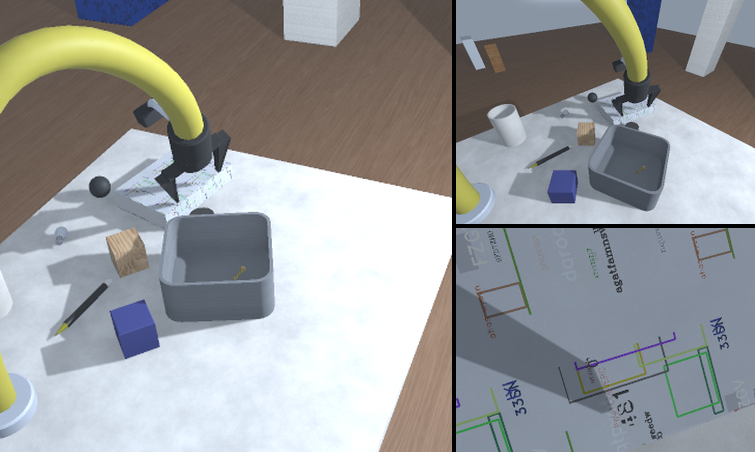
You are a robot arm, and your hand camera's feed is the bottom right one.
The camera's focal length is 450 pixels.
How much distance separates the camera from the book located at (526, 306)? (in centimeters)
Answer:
14.3 centimeters
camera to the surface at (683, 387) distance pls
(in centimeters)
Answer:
15.5 centimeters
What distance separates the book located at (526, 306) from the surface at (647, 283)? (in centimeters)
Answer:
4.1 centimeters
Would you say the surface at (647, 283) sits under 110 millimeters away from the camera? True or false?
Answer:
false
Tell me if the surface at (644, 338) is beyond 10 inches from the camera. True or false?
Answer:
false
